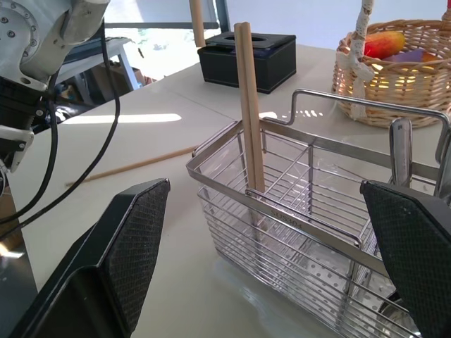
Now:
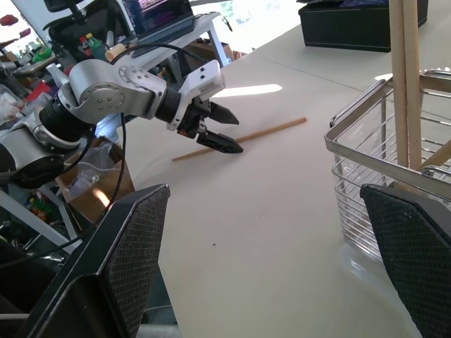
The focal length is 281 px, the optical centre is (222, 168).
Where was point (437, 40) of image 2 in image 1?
[302, 89]
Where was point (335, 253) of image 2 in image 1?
[211, 266]
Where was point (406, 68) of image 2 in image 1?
[250, 114]
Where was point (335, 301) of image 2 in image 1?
[207, 309]
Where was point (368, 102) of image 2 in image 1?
[224, 138]
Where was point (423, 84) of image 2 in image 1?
[264, 127]
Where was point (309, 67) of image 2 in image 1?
[205, 101]
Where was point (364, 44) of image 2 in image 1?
hidden
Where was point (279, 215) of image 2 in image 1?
[166, 236]
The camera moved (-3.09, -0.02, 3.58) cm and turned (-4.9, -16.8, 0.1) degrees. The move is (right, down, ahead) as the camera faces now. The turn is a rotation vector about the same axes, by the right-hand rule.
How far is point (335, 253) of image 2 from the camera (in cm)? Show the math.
In image 1: (211, 266)
Lens distortion: small
Without the rotation = (211, 266) rotated by (4.9, 16.8, -0.1) degrees = (294, 242)
Disparity in x = 294 - 335 = -41 px
Pixels from centre = 294 - 222 = 72 px
Depth = (focal length × move right - pixels from centre × move ahead) / disparity = (281 × (-3.09) - 72 × 3.58) / (-41) = (-868.29 - 257.76) / (-41) = -1126.05 / (-41) = 27.5 cm
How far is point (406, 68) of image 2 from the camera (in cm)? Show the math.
In image 1: (250, 114)
Lens distortion: small
Without the rotation = (250, 114) rotated by (4.9, 16.8, -0.1) degrees = (340, 83)
Disparity in x = 340 - 406 = -66 px
Pixels from centre = 340 - 222 = 118 px
Depth = (focal length × move right - pixels from centre × move ahead) / disparity = (281 × (-3.09) - 118 × 3.58) / (-66) = (-868.29 - 422.44) / (-66) = -1290.73 / (-66) = 19.6 cm
